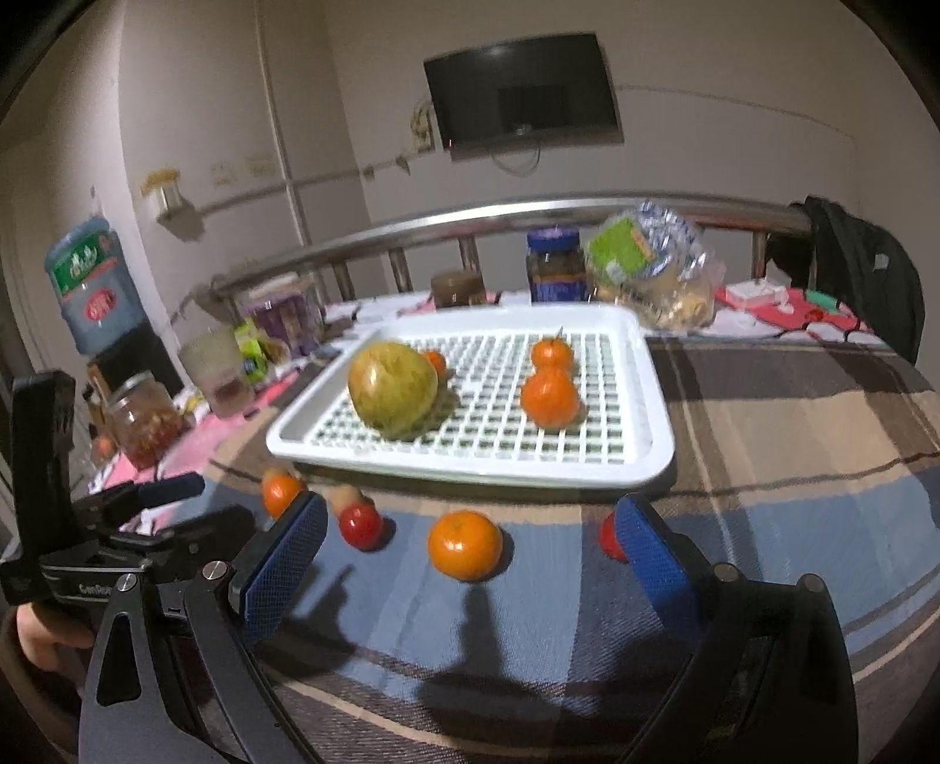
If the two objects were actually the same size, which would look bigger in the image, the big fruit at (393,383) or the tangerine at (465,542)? the tangerine
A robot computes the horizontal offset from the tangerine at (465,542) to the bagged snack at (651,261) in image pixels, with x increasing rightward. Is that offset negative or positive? positive
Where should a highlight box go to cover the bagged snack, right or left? right
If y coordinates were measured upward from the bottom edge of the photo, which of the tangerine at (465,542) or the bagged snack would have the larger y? the bagged snack
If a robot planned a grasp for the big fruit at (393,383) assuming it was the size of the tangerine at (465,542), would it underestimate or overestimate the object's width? underestimate
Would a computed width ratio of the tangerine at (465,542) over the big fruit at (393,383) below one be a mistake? no
